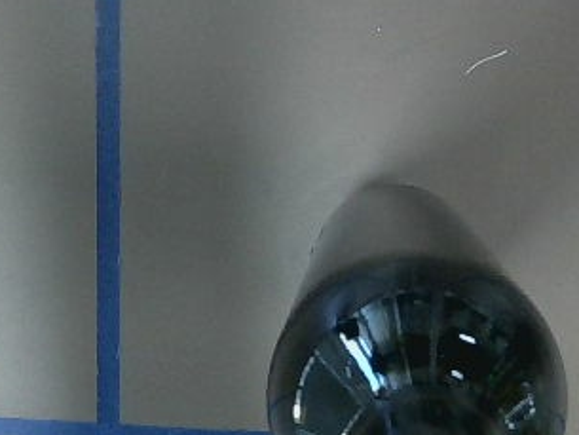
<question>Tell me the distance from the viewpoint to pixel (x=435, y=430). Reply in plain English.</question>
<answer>Pixel (x=435, y=430) has a depth from the camera of 6.4 inches.</answer>
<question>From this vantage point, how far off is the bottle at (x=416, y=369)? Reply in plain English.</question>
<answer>The bottle at (x=416, y=369) lies at roughly 7.2 inches from the camera.</answer>
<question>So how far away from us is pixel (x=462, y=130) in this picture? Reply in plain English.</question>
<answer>The camera is separated from pixel (x=462, y=130) by 14.2 inches.</answer>
